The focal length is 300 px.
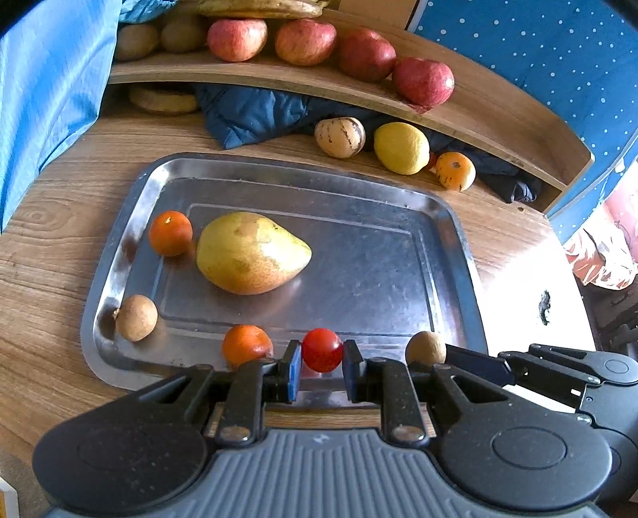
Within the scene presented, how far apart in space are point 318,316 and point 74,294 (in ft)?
0.61

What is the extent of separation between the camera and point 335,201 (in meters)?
0.26

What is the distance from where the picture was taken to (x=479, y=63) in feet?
0.93

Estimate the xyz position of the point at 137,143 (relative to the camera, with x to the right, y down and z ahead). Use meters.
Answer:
(-0.197, -0.141, 0.246)

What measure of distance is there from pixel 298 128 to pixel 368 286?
0.648ft

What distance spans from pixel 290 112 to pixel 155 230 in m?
0.19

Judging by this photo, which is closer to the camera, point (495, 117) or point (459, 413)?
point (459, 413)

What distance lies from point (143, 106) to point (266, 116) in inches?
6.39

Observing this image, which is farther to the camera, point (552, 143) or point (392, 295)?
point (552, 143)

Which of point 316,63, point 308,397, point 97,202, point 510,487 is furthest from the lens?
point 316,63

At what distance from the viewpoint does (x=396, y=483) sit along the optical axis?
4.4 centimetres

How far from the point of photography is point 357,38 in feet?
0.78

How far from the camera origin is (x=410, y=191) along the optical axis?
0.27 meters

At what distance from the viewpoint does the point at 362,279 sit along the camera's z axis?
0.23 m

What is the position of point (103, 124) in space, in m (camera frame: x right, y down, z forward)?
(-0.268, -0.185, 0.250)

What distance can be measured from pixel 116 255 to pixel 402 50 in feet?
1.25

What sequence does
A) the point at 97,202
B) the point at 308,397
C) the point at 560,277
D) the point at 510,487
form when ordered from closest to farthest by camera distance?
1. the point at 510,487
2. the point at 308,397
3. the point at 97,202
4. the point at 560,277

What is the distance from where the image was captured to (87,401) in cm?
13.0

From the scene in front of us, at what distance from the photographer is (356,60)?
0.25m

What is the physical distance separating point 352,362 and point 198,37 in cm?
35.9

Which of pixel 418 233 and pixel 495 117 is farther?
pixel 495 117

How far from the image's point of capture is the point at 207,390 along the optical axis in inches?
3.23

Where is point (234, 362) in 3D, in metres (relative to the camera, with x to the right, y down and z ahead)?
(-0.049, 0.048, 0.153)
